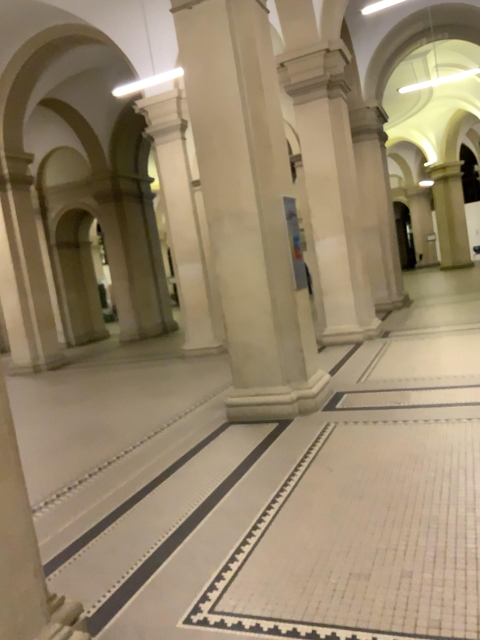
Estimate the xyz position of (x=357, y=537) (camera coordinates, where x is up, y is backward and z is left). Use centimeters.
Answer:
(-114, -273, -60)

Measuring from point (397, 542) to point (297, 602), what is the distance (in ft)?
2.11

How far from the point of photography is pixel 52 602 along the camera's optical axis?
2.11 m

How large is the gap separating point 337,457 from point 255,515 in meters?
0.93

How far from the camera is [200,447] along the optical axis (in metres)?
4.63

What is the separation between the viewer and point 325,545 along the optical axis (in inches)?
106

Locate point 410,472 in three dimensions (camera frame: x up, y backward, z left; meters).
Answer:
(-1.01, -3.40, -1.08)

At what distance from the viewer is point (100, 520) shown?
11.2ft

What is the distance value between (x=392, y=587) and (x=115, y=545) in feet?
5.12

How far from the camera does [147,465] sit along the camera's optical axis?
4414 mm

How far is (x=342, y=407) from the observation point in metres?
4.98

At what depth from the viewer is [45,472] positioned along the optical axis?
14.8ft

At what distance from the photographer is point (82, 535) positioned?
3.20 meters

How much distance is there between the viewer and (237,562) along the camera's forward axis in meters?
2.65

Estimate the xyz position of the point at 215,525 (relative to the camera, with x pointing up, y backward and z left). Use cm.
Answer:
(-122, -309, 14)
